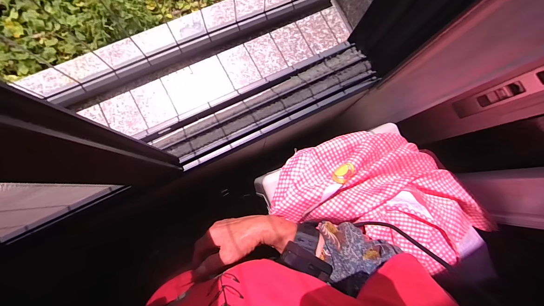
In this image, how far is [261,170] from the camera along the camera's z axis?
23.56 inches

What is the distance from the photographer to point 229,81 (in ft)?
1.65

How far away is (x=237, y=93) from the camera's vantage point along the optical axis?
19.18 inches

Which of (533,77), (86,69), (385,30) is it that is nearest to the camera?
(533,77)

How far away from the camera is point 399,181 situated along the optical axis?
417 mm

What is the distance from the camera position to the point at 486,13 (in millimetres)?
295

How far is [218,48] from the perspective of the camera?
0.51 meters

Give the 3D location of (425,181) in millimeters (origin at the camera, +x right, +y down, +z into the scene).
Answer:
(251, 47, 425)

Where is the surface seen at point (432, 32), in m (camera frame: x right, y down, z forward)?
(0.222, -0.167, 0.360)

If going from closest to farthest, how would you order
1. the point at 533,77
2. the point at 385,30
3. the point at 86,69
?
the point at 533,77 < the point at 385,30 < the point at 86,69

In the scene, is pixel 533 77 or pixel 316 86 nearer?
pixel 533 77

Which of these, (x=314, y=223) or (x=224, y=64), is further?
(x=224, y=64)

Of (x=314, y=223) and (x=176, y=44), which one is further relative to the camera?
(x=176, y=44)

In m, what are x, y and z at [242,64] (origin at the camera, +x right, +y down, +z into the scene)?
(-0.058, -0.175, 0.514)

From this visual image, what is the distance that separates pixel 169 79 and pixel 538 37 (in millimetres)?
532

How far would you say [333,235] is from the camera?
0.39m

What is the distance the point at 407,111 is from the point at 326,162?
19.1cm

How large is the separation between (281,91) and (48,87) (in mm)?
435

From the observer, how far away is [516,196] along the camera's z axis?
40.9cm

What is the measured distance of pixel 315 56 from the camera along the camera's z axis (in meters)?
0.52

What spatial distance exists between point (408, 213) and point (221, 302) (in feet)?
1.03

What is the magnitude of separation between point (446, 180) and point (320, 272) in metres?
0.27

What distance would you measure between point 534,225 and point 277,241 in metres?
0.39
